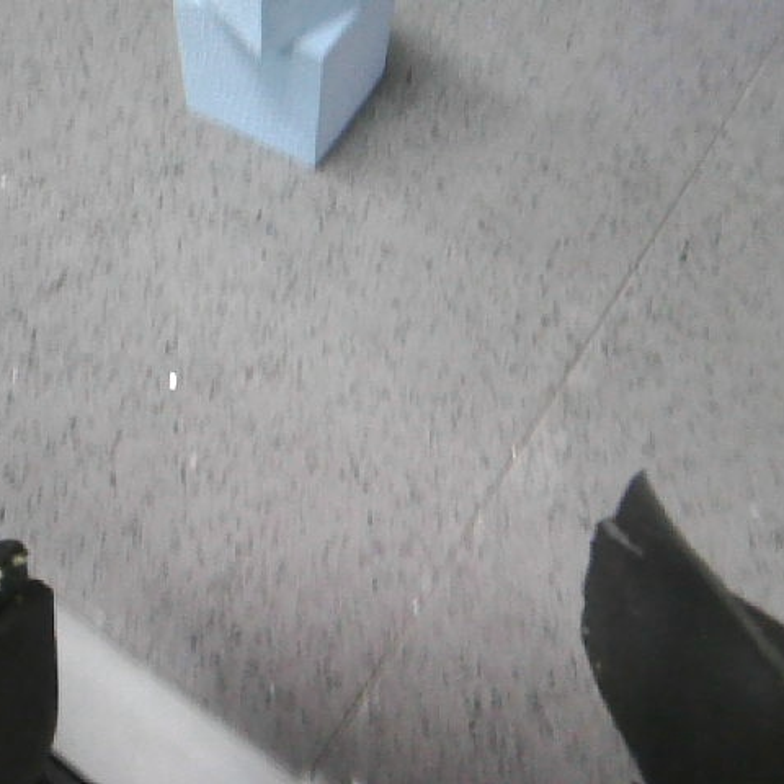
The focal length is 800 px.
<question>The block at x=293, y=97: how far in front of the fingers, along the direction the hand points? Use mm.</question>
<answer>About 202 mm.</answer>
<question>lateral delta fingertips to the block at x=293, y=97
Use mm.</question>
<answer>Left: 3 mm.</answer>
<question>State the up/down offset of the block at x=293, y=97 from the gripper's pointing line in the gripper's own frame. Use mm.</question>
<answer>Up: 63 mm.</answer>
